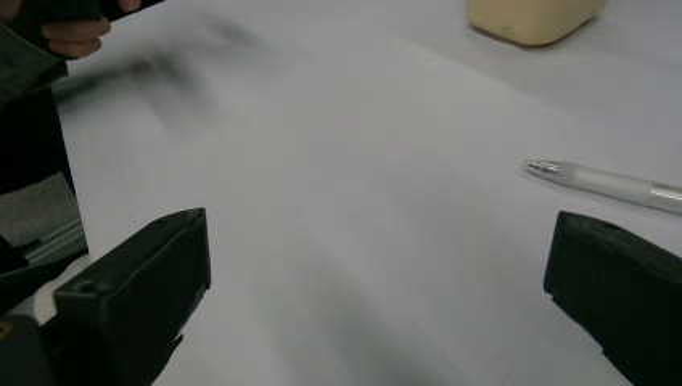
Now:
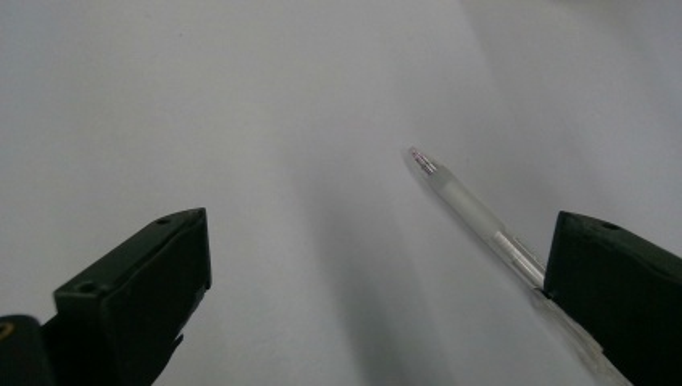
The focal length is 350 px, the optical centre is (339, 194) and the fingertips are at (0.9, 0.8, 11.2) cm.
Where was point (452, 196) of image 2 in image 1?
[586, 181]
